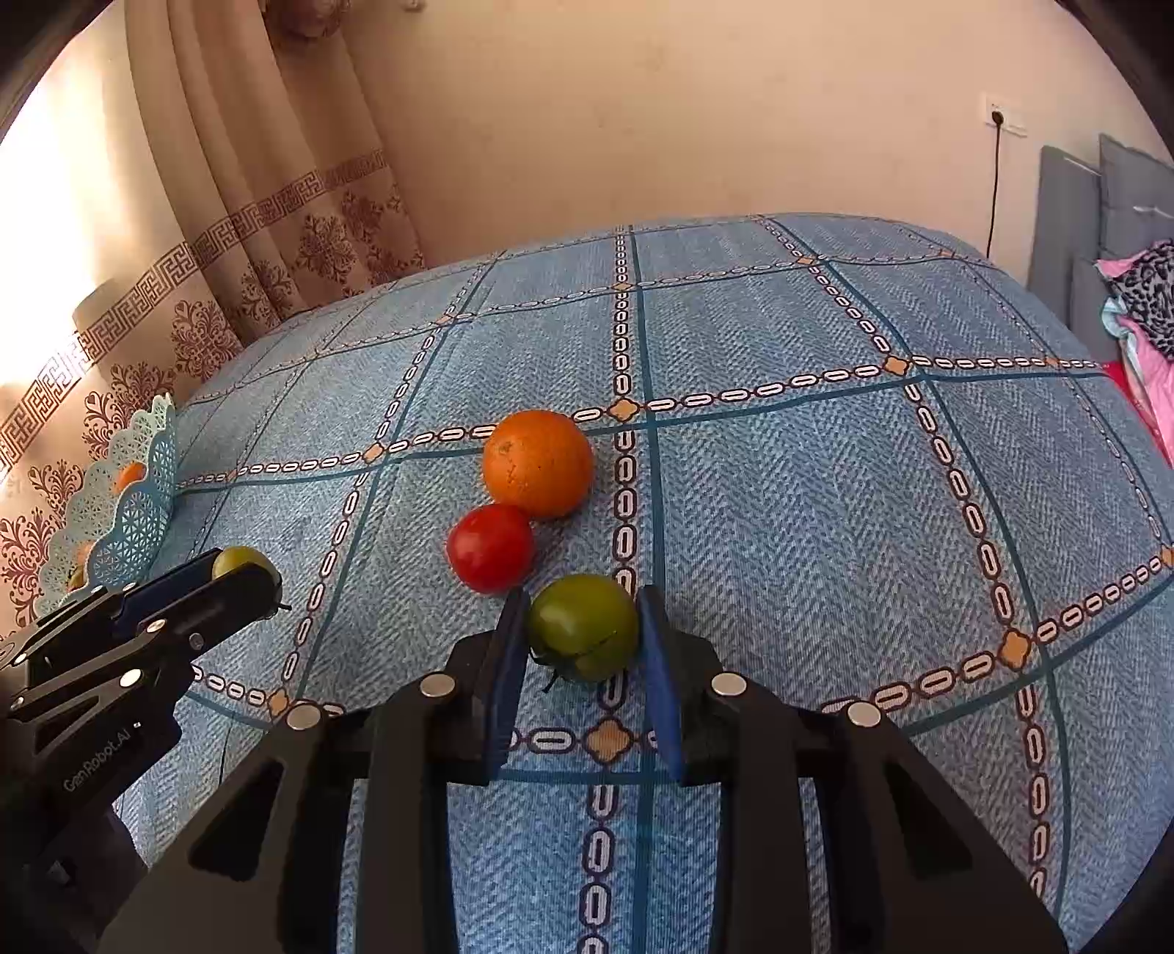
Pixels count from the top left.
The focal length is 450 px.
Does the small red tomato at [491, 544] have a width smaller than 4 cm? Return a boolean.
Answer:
true
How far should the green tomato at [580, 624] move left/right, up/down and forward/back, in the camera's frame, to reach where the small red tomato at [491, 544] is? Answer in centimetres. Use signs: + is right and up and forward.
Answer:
[-2.7, 1.6, 2.7]
